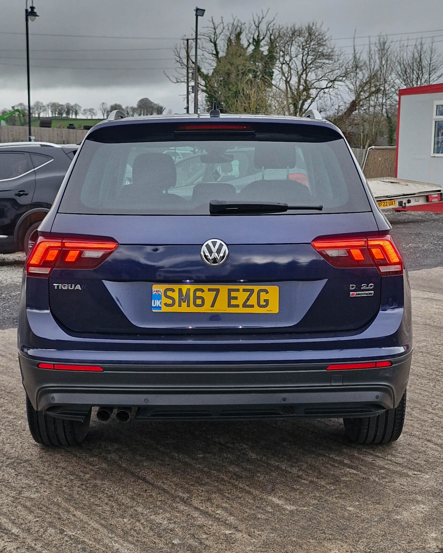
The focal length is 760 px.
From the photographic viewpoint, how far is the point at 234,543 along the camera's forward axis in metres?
3.01

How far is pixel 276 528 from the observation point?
3145mm

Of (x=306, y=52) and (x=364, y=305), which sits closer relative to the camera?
(x=364, y=305)

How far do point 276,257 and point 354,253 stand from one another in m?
0.34

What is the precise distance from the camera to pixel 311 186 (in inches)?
137

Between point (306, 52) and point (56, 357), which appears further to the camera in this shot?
point (306, 52)

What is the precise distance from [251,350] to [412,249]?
11.6m

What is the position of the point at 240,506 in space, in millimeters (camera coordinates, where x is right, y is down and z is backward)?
(84, 1012, -3355)

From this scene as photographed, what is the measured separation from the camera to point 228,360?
3149mm

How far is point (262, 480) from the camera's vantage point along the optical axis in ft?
12.0

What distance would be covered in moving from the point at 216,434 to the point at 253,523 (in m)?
1.15

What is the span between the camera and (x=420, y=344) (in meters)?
6.48

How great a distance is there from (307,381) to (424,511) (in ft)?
2.60

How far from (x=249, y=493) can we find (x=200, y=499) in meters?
0.24

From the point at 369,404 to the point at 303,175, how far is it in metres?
1.08

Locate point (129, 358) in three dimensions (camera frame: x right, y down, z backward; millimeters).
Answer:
(-381, 341, -3162)

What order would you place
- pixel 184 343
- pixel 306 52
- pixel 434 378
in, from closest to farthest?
1. pixel 184 343
2. pixel 434 378
3. pixel 306 52

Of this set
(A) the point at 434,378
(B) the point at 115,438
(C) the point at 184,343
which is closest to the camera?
(C) the point at 184,343

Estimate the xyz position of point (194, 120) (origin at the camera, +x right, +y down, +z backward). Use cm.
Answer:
(-13, -74, -363)

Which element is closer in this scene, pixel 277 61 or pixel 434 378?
pixel 434 378

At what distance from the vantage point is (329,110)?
47.2m

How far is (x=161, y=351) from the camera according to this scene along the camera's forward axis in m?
3.17

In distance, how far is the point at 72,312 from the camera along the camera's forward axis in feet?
10.6
